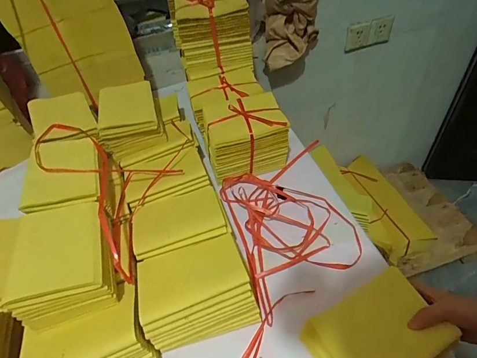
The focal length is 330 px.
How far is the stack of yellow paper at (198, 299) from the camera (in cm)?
51.5
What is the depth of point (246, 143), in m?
0.652
